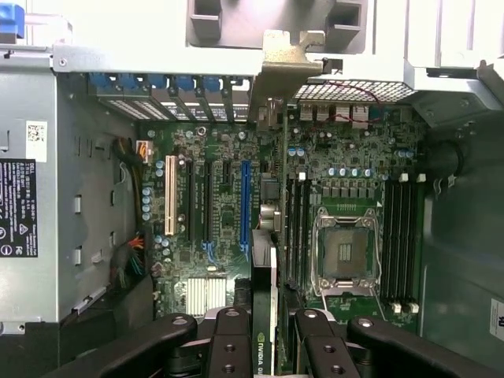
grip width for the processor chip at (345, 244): 4.9cm
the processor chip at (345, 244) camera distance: 35.4cm
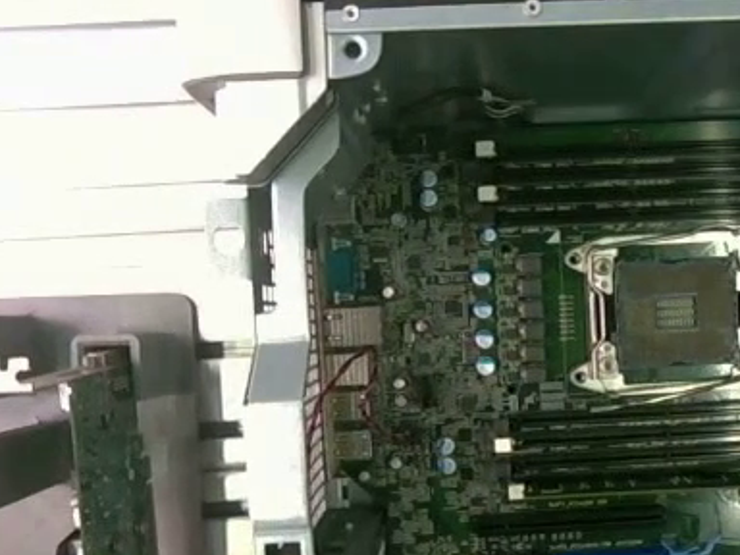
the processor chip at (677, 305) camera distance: 35.9cm
